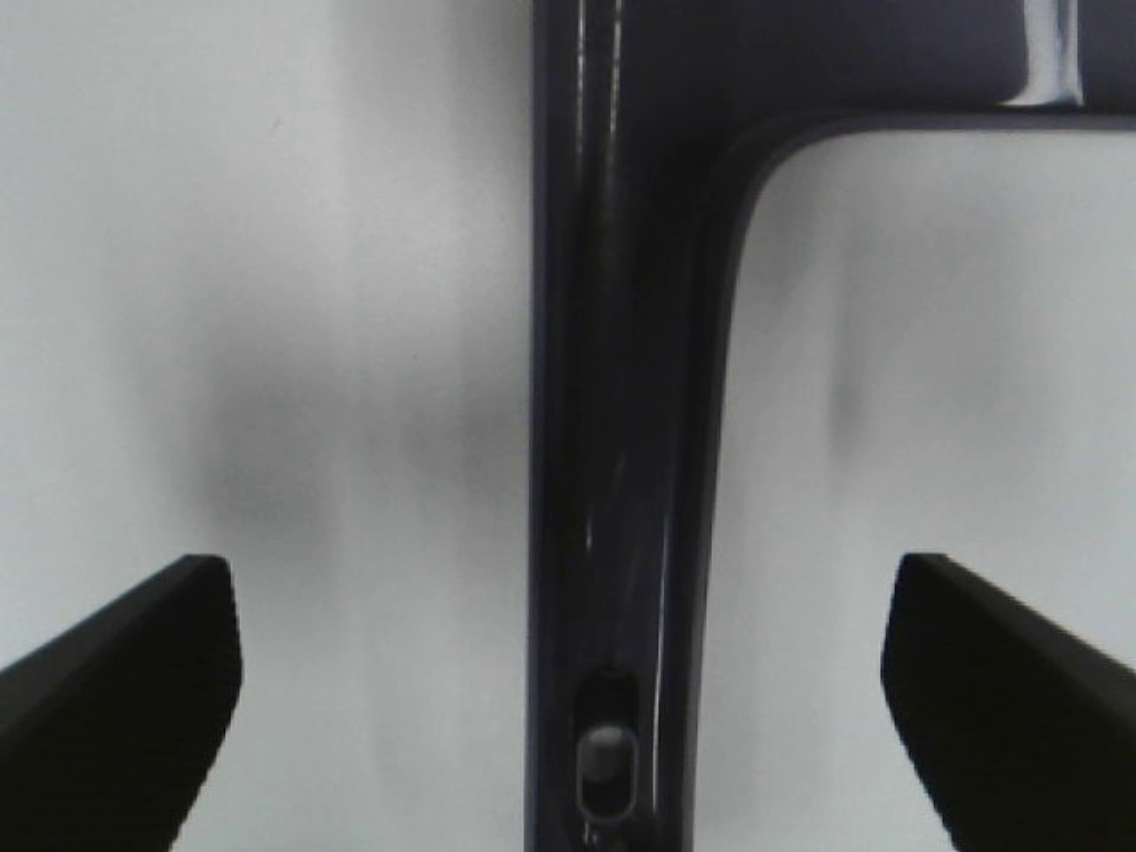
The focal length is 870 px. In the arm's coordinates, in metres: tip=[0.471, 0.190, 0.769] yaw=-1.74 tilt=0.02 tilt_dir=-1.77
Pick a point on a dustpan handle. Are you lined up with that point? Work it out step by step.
Dustpan handle: pixel (611, 446)
Going straight down, the gripper lands at: (556, 479)
Error right in the image: about 0.010 m
Error up in the image: about 0.007 m
Image right, in the arm's axes = (cos(yaw), sin(yaw)) = (cos(-1.74), sin(-1.74)) = (-0.168, -0.986)
Image up, in the arm's axes = (-sin(yaw), cos(yaw)) = (0.986, -0.168)
Move = error right * image right + error up * image up = 0.010 * (-0.168, -0.986) + 0.007 * (0.986, -0.168) = (0.005, -0.011) m
Target = tip + move = (0.471, 0.190) + (0.005, -0.011) = (0.476, 0.179) m
Distance to move = sqrt(0.005^2 + (-0.011)^2) = 0.012 m
Lined up (within 0.02 m)? 0.012 < 0.02, so yes
